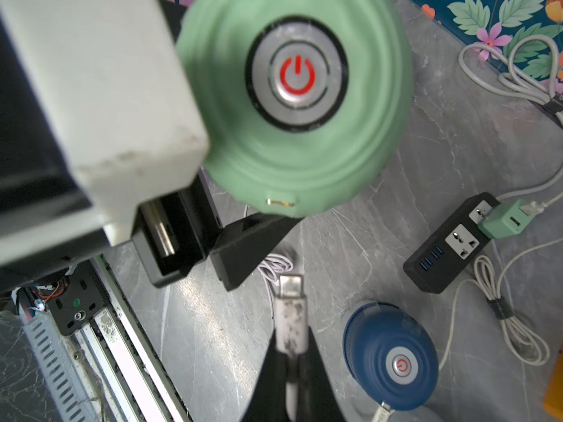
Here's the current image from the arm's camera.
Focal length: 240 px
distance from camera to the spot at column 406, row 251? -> 353 mm
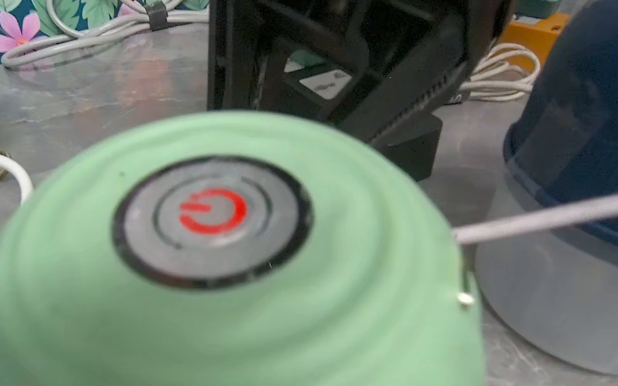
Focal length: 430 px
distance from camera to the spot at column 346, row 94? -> 110 mm
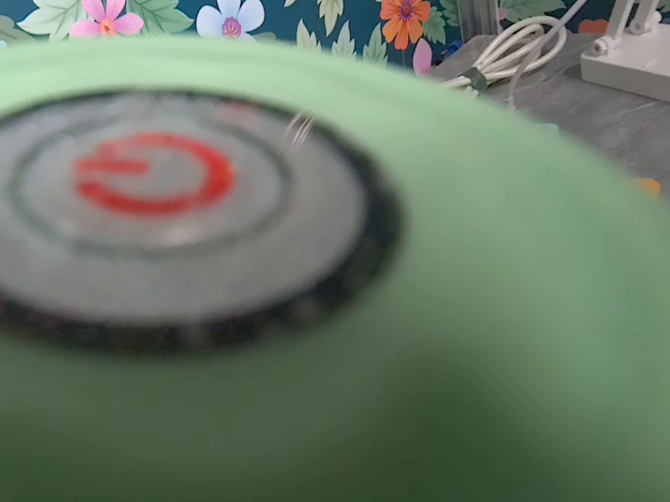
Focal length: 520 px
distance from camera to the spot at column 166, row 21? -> 516 mm
